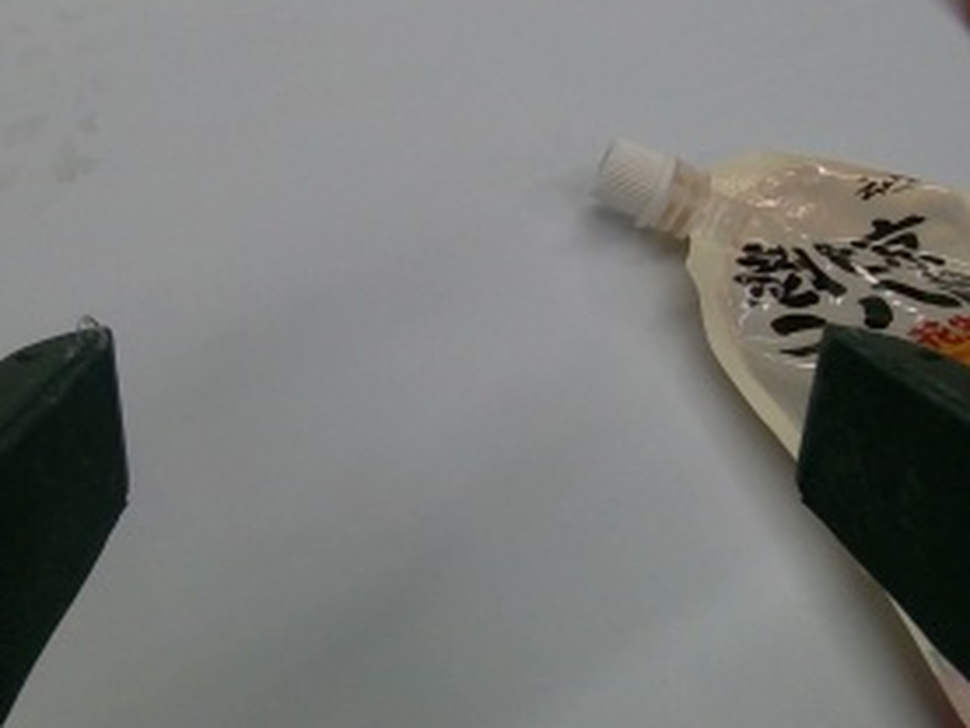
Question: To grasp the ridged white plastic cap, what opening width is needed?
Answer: About 0.7 inches.

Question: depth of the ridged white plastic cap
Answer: About 7.7 inches.

